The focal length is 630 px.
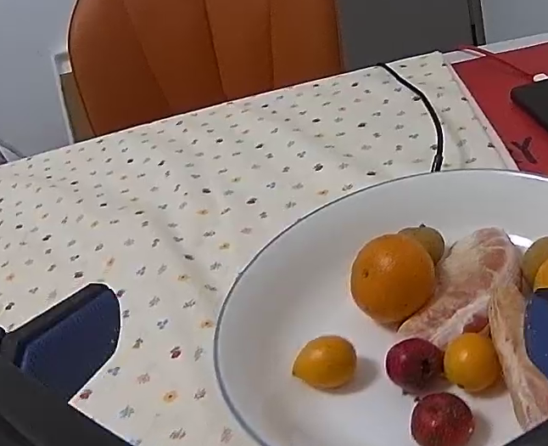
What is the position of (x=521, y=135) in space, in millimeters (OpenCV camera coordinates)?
(186, -63, 448)

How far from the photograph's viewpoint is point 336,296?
33.7 centimetres

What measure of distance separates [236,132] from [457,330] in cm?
34.4

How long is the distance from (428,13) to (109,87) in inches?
50.30

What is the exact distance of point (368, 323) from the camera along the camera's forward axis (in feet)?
1.053

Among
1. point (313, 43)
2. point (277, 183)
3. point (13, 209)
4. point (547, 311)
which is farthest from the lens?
point (313, 43)

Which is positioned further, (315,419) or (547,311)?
(315,419)

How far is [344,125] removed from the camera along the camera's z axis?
526 mm

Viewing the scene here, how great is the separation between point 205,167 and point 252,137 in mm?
55

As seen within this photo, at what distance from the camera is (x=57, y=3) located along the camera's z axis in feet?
6.176

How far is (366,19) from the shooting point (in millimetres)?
1963

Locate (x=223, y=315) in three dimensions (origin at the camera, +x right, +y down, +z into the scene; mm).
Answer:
(-25, 45, 304)

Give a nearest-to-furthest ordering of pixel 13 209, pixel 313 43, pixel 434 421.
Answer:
pixel 434 421 < pixel 13 209 < pixel 313 43

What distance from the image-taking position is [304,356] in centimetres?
28.6

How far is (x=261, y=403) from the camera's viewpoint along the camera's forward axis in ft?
0.878

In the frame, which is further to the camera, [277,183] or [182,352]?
[277,183]

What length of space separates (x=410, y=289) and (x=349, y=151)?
21.2 centimetres

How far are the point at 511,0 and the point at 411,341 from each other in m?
1.642

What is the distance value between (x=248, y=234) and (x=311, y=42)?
0.632 meters

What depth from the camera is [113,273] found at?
42.9cm

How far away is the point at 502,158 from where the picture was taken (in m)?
0.414

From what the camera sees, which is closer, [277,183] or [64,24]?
[277,183]

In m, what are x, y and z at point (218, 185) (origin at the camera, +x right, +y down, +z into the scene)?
(-0.044, -0.029, 0.496)
